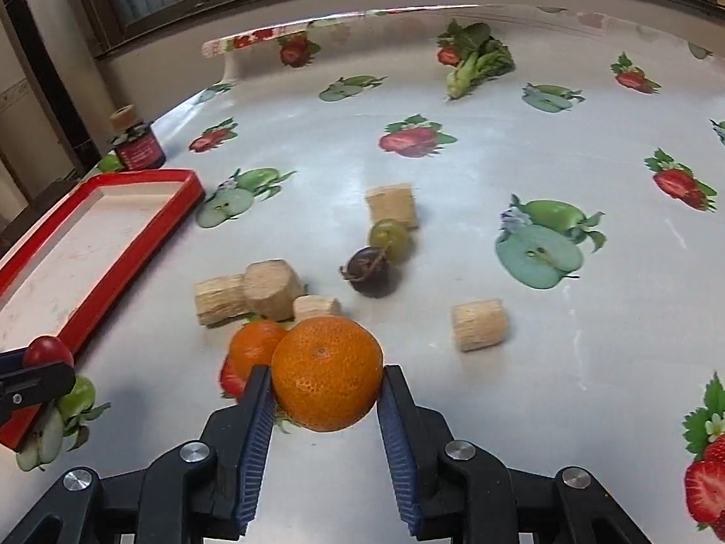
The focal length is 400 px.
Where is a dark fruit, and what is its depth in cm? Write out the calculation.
Position in the image: (368, 270)
Endpoints: (356, 289), (387, 258)
Span in the image = sqrt((387 - 356)**2 + (289 - 258)**2) = 44 px
True span ~ 2.6 cm
Depth = focal length * true span / span in the image = 400 * 2.6 / 44 = 23.6 cm
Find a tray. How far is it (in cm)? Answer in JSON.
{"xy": [66, 273], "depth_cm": 34.9}
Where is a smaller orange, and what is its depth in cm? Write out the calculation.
Position in the image: (253, 343)
Endpoints: (237, 375), (267, 320)
Span in the image = sqrt((267 - 237)**2 + (375 - 320)**2) = 63 px
True span ~ 3.4 cm
Depth = focal length * true span / span in the image = 400 * 3.4 / 63 = 21.6 cm
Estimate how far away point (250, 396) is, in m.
0.10
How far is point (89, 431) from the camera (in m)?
0.21
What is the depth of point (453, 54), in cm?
49.4
